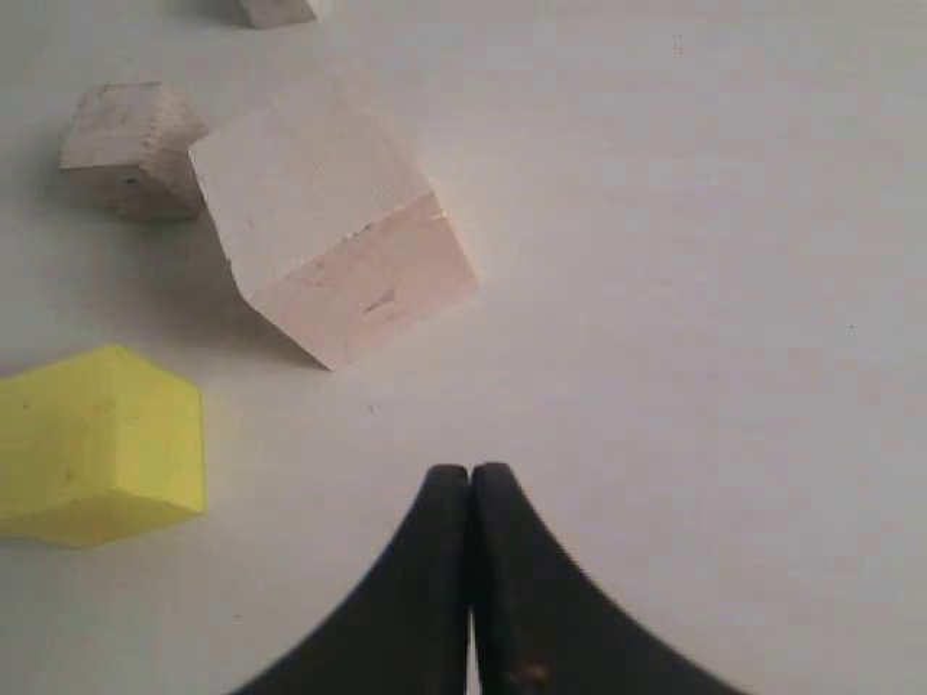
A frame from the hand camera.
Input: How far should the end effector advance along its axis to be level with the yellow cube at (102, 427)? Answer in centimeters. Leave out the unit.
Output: 13.1
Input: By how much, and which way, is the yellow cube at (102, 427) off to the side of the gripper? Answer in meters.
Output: 0.130 left
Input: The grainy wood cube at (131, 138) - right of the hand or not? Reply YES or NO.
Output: NO
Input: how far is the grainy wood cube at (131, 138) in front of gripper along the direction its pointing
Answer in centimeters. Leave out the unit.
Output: 23.3
